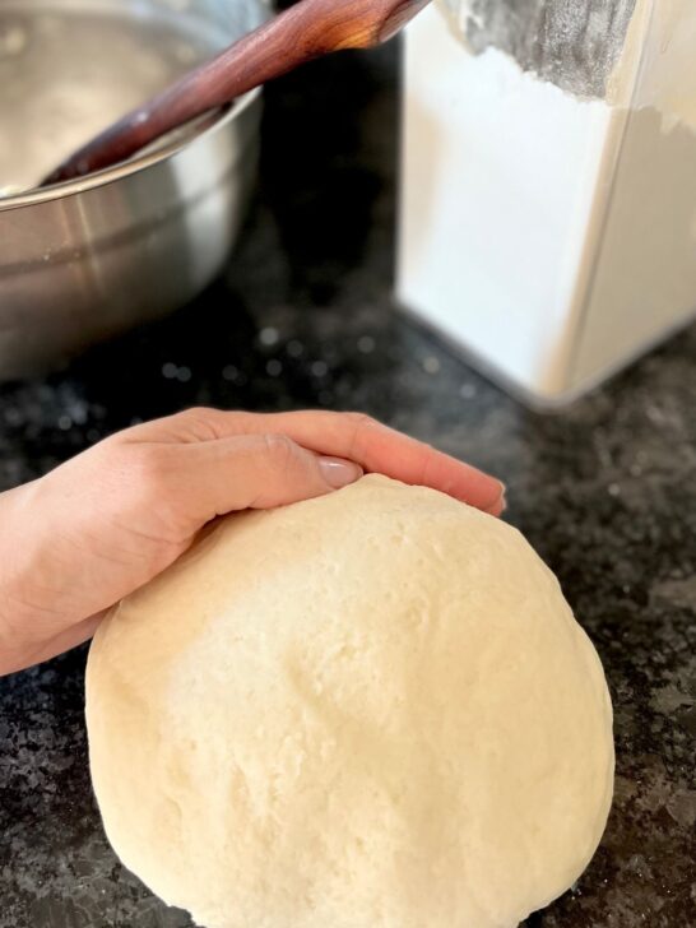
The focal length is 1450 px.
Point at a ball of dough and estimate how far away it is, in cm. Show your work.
Position in the image: (351, 722)
Opposite edges: (87, 718), (611, 725)
Size in the image = sqrt((611 - 87)^2 + (725 - 718)^2) = 524 px
Real size: about 17.0 cm
Distance from the camera = focal length * real size / size in the image = 1450 * 17.0 / 524 = 47.0 cm
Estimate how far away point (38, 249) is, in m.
0.566
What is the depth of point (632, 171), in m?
0.584
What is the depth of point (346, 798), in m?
0.460
